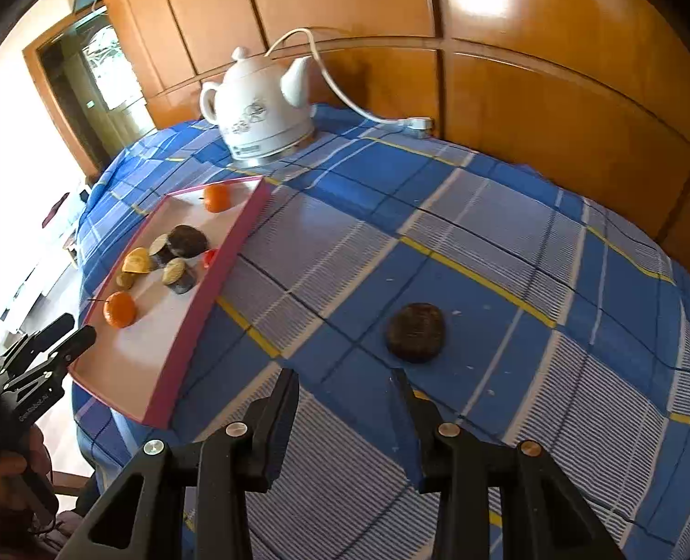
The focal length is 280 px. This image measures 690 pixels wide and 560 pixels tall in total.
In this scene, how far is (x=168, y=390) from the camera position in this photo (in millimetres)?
181

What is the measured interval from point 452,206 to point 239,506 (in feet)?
0.995

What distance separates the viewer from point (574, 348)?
0.170 metres

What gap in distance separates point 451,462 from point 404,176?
12.53 inches

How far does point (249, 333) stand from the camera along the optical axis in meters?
0.222

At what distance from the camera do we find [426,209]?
11.14 inches

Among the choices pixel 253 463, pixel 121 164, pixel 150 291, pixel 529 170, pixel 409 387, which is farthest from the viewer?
pixel 121 164

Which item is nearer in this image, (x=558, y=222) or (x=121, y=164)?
(x=558, y=222)

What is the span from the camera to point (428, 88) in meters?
0.342

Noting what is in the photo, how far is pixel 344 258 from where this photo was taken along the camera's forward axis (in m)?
0.259

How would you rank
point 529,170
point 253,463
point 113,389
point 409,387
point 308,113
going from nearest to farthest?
point 253,463, point 409,387, point 113,389, point 529,170, point 308,113

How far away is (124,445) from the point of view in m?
0.169

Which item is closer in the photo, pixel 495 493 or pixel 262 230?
pixel 495 493

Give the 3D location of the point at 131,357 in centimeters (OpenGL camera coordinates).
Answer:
(-22.1, -7.6, -22.3)

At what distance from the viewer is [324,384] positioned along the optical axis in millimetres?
191

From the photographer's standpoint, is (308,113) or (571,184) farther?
(308,113)

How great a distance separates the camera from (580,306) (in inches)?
7.43

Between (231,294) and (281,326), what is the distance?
0.217 feet

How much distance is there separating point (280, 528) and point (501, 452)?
0.156 m

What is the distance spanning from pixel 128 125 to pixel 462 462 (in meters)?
4.756

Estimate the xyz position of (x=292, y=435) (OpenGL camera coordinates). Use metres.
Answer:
(-0.036, -0.106, -0.171)

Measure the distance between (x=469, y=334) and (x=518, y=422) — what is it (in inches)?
3.06

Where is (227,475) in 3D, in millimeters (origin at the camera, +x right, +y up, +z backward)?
(-29, -47, -52)
